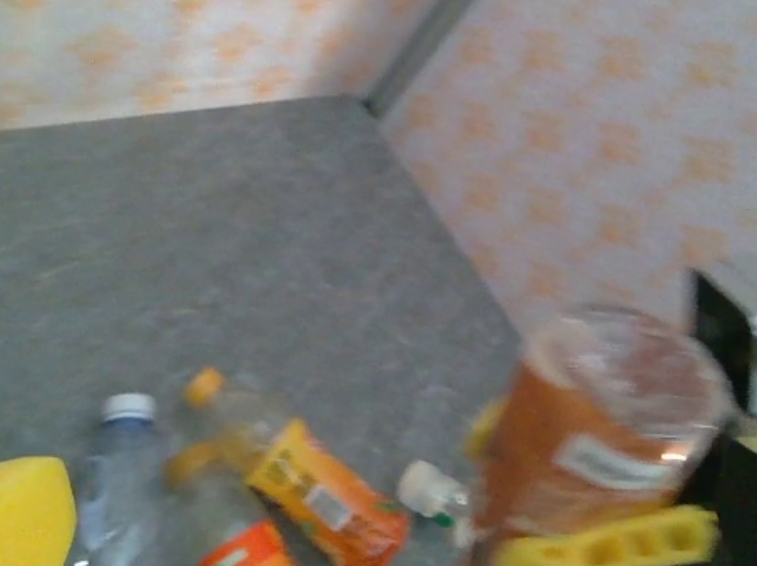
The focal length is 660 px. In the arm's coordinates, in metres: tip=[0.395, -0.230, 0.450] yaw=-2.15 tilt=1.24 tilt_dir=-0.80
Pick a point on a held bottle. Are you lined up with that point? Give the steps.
Held bottle: at (600, 436)
Going straight down, the gripper lands: below the image
Error right in the image ≈ 0.088 m
Error up in the image ≈ 0.039 m
Image right, in the arm's axes = (cos(yaw), sin(yaw)) = (cos(-2.15), sin(-2.15)) = (-0.547, -0.837)
Image up, in the arm's axes = (-sin(yaw), cos(yaw)) = (0.837, -0.547)
Move = error right × image right + error up × image up = 0.088 × (-0.547, -0.837) + 0.039 × (0.837, -0.547) = (-0.015, -0.095) m
Goal = tip + move = (0.395, -0.230) + (-0.015, -0.095) = (0.380, -0.325) m
Distance to move = √((-0.015)² + (-0.095)²) = 0.096 m
Lined up (within 0.02 m)? 0.096 ≥ 0.02, so no
